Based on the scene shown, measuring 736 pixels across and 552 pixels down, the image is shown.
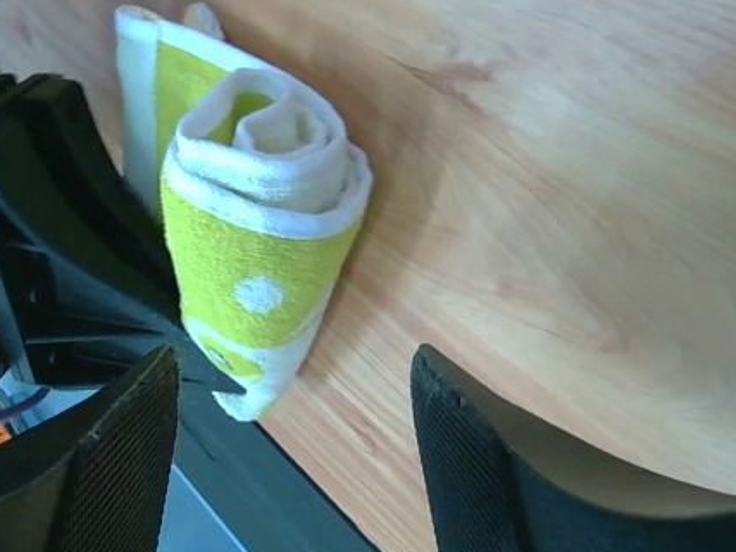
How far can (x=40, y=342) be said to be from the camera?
0.228 metres

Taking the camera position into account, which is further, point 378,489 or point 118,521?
point 378,489

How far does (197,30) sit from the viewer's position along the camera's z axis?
209mm

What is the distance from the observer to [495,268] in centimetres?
17.0

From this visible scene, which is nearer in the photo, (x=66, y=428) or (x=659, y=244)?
(x=66, y=428)

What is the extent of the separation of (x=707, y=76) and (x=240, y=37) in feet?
0.437

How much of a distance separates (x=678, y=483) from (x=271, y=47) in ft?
0.520

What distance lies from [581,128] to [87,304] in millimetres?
169

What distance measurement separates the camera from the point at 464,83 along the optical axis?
15.3 centimetres

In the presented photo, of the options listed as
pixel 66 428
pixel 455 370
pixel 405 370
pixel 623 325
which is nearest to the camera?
pixel 66 428

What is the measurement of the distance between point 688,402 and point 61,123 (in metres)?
0.196

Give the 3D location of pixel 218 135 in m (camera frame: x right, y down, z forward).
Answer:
(-0.038, -0.036, 0.168)

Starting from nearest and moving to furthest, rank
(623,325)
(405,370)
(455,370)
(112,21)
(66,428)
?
1. (66,428)
2. (455,370)
3. (623,325)
4. (405,370)
5. (112,21)

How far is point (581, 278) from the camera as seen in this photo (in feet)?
0.505

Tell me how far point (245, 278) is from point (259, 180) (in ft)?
0.100

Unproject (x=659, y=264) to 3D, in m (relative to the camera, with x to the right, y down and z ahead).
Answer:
(0.058, -0.002, 0.140)

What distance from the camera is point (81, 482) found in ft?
0.270

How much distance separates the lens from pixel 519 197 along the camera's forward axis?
0.156 m

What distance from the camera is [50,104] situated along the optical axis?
0.682 feet

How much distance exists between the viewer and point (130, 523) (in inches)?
4.16

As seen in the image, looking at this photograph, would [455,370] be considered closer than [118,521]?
No

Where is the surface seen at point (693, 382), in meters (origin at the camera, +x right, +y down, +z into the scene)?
(0.067, 0.022, 0.146)

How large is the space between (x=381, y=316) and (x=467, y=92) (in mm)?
82
